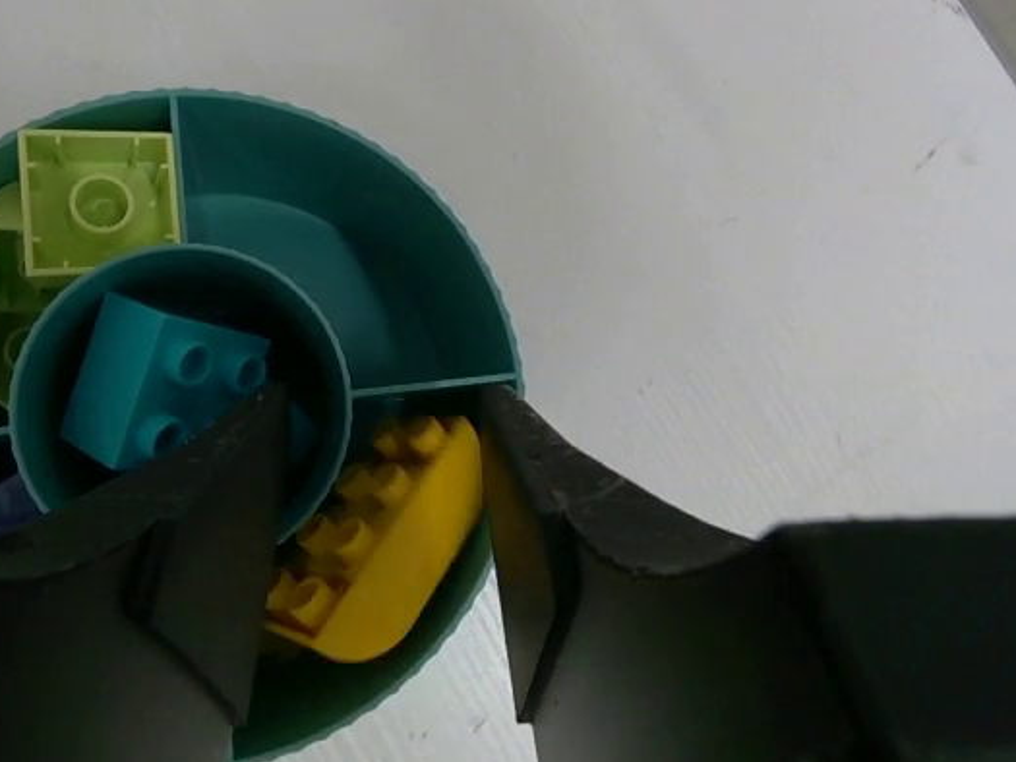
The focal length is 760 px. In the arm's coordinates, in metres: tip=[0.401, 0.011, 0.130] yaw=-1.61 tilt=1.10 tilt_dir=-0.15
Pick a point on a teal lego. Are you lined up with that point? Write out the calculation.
Teal lego: pixel (161, 374)
Where the gripper would land if it went straight down: (356, 413)
Offset right in the picture ≈ -0.041 m
Offset up in the picture ≈ 0.005 m
Picture right, in the arm's axes = (cos(yaw), sin(yaw)) = (cos(-1.61), sin(-1.61)) = (-0.039, -0.999)
Picture up, in the arm's axes = (-sin(yaw), cos(yaw)) = (0.999, -0.039)
Move = offset right × picture right + offset up × picture up = -0.041 × (-0.039, -0.999) + 0.005 × (0.999, -0.039) = (0.007, 0.041) m
New position = tip + move = (0.401, 0.011) + (0.007, 0.041) = (0.408, 0.052) m
Length of the move = √(0.007² + 0.041²) = 0.042 m
Lined up (within 0.02 m)? 0.042 ≥ 0.02, so no
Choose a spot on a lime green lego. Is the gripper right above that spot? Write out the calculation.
Lime green lego: pixel (101, 200)
Where the gripper would land if it went straight down: (356, 413)
Offset right in the picture ≈ -0.059 m
Offset up in the picture ≈ 0.046 m
Picture right, in the arm's axes = (cos(yaw), sin(yaw)) = (cos(-1.61), sin(-1.61)) = (-0.039, -0.999)
Picture up, in the arm's axes = (-sin(yaw), cos(yaw)) = (0.999, -0.039)
Move = offset right × picture right + offset up × picture up = -0.059 × (-0.039, -0.999) + 0.046 × (0.999, -0.039) = (0.048, 0.057) m
New position = tip + move = (0.401, 0.011) + (0.048, 0.057) = (0.449, 0.068) m
Length of the move = √(0.048² + 0.057²) = 0.075 m
Lined up (within 0.02 m)? 0.075 ≥ 0.02, so no
